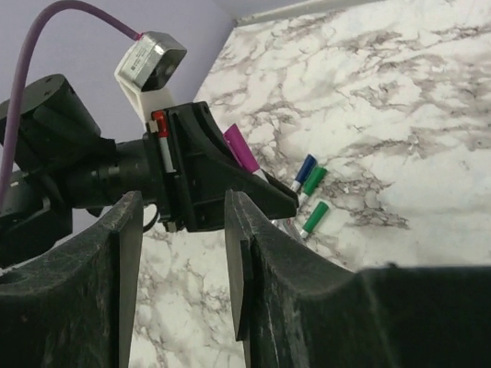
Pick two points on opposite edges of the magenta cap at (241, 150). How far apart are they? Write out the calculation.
Physical span ≈ 4.2 cm
Opposite edges: (229, 128), (253, 172)
Span in pixels = √((253 − 229)² + (172 − 128)²) = 50 px
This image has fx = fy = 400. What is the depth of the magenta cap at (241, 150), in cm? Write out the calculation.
Distance from the camera = focal length × physical span / span in pixels = 400 × 4.2 / 50 = 33.6 cm
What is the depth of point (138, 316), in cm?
65.3
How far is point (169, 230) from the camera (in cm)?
31.0
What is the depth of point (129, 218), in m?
0.115
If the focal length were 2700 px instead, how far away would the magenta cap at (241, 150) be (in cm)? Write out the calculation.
Distance from the camera = focal length × physical span / span in pixels = 2700 × 4.2 / 50 = 226.8 cm
